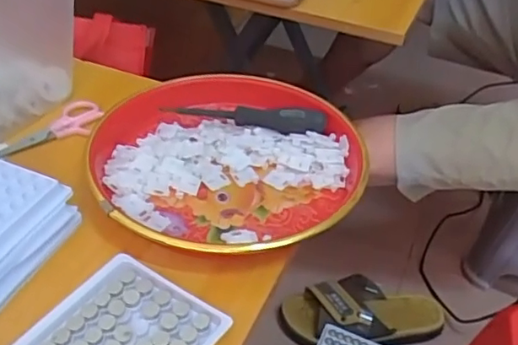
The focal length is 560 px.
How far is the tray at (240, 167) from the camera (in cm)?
46.1
